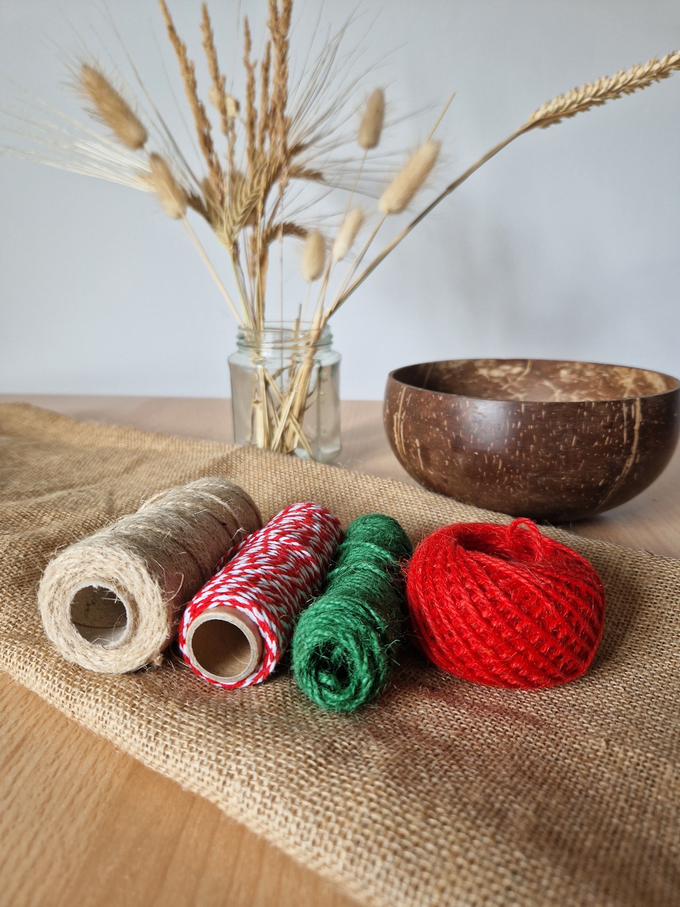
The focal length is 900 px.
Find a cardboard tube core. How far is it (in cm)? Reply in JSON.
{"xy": [224, 644], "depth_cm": 36.2}
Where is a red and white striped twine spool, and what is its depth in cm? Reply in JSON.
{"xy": [269, 582], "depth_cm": 35.0}
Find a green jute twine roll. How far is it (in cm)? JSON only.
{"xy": [354, 619], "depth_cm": 32.6}
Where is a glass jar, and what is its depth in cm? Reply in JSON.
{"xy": [286, 391], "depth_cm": 59.7}
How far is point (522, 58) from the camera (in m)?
0.781
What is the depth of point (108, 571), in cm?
34.3
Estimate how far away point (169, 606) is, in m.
0.349
